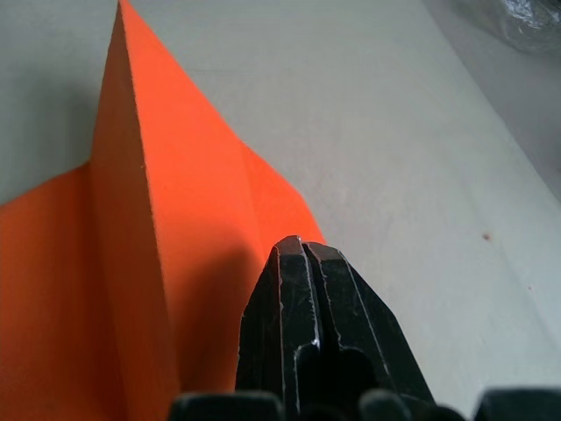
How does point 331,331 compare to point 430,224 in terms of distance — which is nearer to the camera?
point 331,331

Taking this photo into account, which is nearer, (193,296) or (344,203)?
(193,296)

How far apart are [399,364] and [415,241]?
5.38 inches

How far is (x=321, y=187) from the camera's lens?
7.10 inches

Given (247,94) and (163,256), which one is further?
(247,94)

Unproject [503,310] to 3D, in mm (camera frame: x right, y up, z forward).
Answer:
(118, -54, 179)

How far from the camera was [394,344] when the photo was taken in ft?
0.197

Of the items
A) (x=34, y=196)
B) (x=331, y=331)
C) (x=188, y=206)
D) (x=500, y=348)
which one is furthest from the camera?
(x=500, y=348)

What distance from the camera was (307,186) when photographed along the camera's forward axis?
0.178 m

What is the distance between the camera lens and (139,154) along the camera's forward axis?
0.303ft

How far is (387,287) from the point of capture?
0.164 m

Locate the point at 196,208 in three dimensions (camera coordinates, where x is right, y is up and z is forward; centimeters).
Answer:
(-2.4, 0.0, 9.6)

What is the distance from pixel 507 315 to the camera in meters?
0.178

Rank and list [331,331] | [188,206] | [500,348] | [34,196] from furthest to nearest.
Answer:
[500,348] > [34,196] > [188,206] > [331,331]

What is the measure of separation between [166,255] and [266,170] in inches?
3.96

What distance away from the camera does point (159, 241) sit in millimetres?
80

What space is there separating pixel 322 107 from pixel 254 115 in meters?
0.046

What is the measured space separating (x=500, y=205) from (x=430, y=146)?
0.192 ft

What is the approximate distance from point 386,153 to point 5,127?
0.625 ft

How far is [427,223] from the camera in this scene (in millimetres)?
192

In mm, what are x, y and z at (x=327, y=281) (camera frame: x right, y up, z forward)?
(9, -15, 70)

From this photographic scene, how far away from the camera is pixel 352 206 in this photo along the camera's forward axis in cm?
18.1

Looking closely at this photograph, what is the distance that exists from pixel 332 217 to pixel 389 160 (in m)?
0.063
